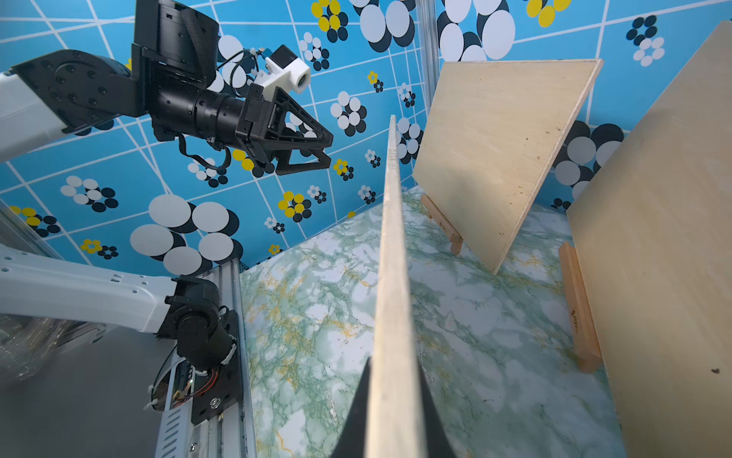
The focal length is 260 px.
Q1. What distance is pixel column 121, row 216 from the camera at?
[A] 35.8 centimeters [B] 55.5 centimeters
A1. B

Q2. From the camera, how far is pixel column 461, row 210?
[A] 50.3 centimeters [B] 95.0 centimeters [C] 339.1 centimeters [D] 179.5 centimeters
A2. A

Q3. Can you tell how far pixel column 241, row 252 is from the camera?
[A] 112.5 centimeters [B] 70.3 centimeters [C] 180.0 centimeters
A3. B

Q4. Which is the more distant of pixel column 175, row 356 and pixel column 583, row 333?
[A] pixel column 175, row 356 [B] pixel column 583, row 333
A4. A

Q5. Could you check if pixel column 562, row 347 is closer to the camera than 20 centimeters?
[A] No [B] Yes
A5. A

